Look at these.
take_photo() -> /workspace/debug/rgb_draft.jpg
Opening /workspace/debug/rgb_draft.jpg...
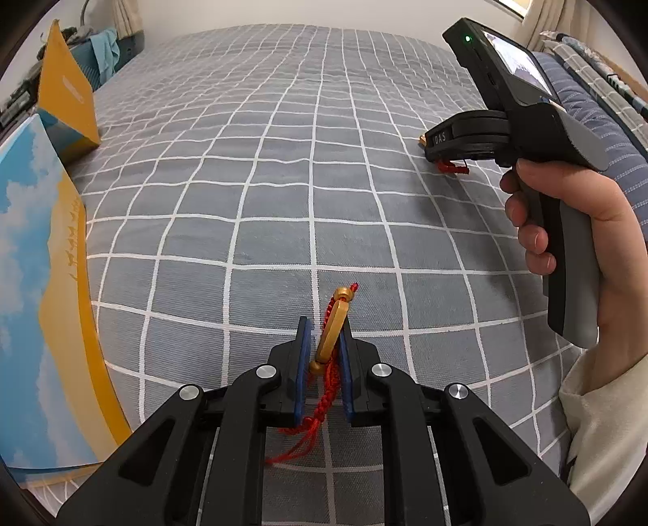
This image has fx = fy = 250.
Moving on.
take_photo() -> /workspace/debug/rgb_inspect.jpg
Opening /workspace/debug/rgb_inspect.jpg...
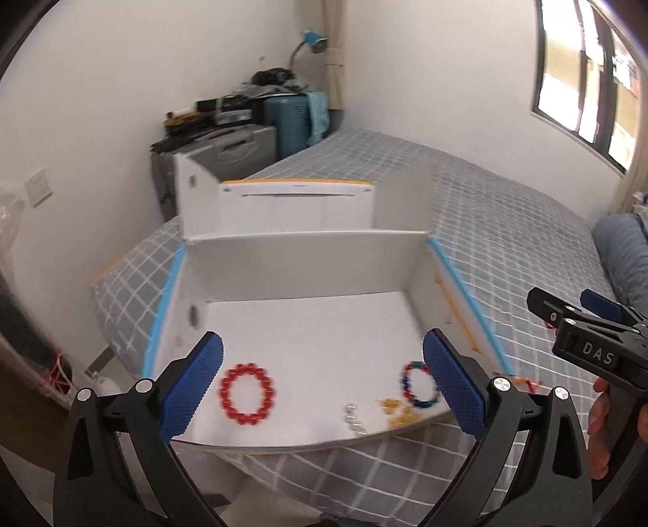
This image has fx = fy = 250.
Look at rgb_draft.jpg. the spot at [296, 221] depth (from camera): 17 cm.
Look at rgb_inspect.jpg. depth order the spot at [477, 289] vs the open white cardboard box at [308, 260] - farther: The spot at [477, 289].
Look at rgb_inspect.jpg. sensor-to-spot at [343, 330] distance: 35 cm.
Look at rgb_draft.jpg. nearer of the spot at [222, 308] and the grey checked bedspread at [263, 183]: The spot at [222, 308].
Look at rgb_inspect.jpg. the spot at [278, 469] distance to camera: 21 cm.
